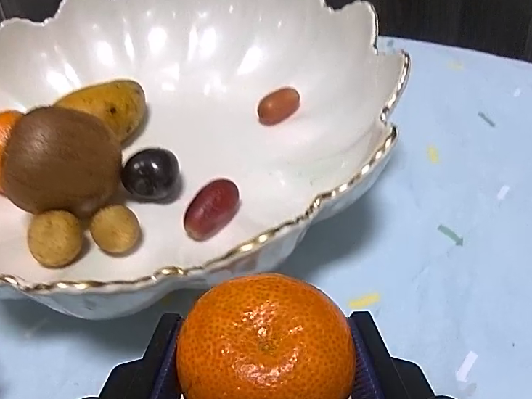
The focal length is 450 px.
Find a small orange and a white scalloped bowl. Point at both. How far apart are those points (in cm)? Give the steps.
Small orange: at (263, 347), depth ≈ 9.4 cm
White scalloped bowl: at (207, 48), depth ≈ 30.9 cm
Offset in the image plane ≈ 15.1 cm
Depth offset = 30.9 - 9.4 = 21.5 cm
Distance = sqrt(offset in the image plane^2 + depth offset^2) = sqrt(15.1^2 + 21.5^2) = 26.3 cm
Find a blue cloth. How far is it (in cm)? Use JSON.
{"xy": [505, 258], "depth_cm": 19.7}
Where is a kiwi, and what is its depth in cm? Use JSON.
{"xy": [62, 157], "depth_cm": 18.6}
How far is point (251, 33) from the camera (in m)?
0.30
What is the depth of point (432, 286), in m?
0.19
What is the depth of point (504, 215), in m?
0.22
